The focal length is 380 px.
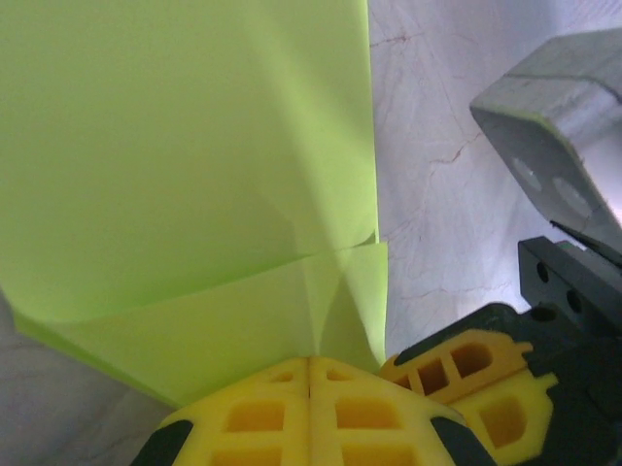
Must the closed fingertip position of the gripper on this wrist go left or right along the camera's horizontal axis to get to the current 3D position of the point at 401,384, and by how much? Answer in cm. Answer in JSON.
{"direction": "right", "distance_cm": 2.8}

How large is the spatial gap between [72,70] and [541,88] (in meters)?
0.082

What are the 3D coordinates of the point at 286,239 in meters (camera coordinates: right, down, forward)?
(-0.005, 0.001, 0.097)

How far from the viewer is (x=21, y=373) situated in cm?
6.1

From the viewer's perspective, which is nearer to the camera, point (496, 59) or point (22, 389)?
point (22, 389)

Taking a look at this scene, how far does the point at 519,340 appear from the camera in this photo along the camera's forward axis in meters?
0.099

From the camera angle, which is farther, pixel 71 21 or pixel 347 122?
pixel 347 122

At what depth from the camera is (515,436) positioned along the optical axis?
83 millimetres

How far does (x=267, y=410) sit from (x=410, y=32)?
5.03 inches

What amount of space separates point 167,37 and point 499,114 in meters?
0.068

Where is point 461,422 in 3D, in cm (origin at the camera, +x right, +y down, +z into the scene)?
(2.6, 3.1, 6.3)

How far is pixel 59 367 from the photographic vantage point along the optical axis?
0.064 metres

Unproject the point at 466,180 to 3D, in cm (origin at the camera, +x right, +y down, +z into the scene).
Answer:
(7.1, -2.4, 16.6)

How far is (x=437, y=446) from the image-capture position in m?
0.056

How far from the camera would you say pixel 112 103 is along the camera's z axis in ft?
0.224

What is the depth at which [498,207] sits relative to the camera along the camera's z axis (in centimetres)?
19.1

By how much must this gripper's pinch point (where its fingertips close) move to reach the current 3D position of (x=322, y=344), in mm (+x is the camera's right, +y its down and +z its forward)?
(4, -5, 12)

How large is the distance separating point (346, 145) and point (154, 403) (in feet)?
0.267

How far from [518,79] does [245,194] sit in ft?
0.208

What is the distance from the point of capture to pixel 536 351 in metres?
0.093

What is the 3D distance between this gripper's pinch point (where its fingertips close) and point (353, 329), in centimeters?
2.6

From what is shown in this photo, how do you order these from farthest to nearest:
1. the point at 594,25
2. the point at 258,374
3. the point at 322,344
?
1. the point at 594,25
2. the point at 322,344
3. the point at 258,374

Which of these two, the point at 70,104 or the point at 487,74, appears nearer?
the point at 70,104

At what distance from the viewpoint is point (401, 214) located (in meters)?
0.132

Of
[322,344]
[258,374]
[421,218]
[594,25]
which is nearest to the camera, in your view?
[258,374]

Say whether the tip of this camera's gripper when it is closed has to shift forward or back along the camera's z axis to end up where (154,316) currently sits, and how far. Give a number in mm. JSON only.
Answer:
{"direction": "back", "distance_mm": 20}

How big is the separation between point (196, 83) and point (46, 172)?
34 millimetres
